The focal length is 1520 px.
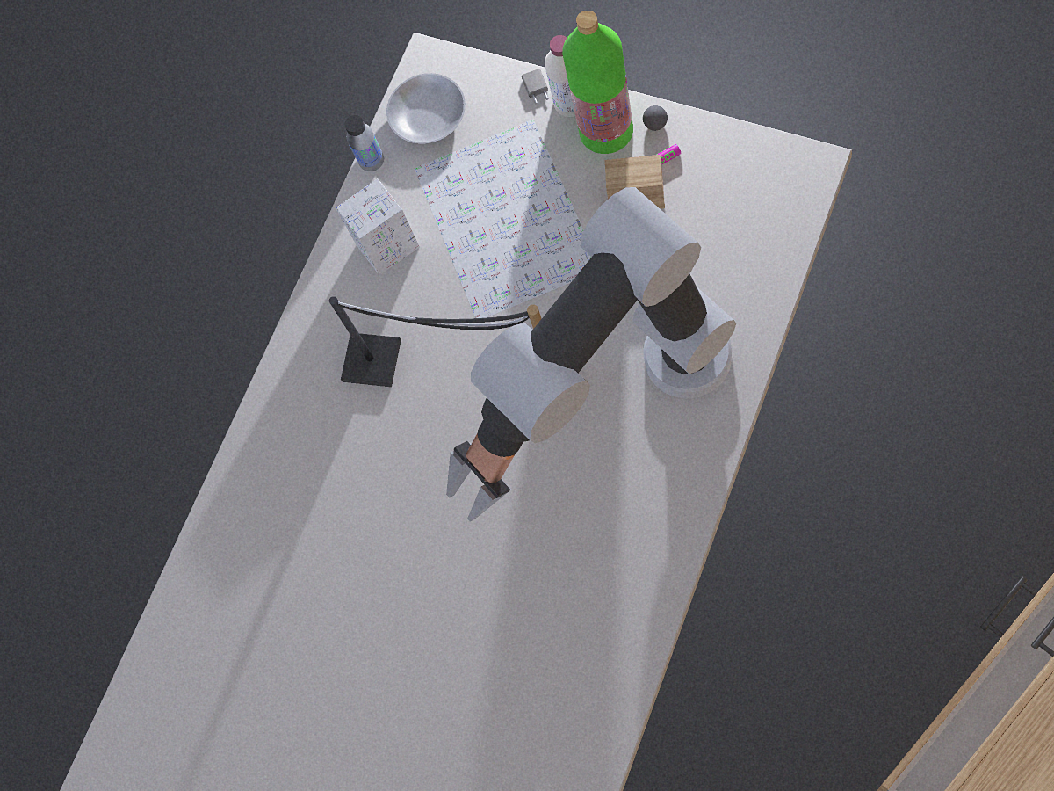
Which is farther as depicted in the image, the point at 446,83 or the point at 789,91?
the point at 789,91

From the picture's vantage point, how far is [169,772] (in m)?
2.191

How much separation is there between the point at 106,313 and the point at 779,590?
1535 millimetres

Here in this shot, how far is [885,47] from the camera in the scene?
10.593 ft

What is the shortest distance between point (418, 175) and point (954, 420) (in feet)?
3.842

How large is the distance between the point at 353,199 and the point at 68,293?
1222 millimetres

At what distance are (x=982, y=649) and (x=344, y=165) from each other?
1.650 metres

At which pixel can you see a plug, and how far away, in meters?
(535, 83), 2.484 meters

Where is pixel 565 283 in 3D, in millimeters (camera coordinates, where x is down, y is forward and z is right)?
(-174, 2370, 60)

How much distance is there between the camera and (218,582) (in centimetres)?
228.0

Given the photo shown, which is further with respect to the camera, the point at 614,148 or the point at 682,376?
the point at 614,148

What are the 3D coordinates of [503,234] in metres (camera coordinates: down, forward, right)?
(-0.256, 2.415, -0.037)

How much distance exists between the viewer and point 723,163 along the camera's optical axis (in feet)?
7.889

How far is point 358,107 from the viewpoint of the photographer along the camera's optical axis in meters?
3.359

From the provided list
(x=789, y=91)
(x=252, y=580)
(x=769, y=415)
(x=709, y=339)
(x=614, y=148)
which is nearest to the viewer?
(x=709, y=339)

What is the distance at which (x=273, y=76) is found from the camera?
3.419 m

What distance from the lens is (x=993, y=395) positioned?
9.631ft

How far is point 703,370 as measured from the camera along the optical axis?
7.389ft
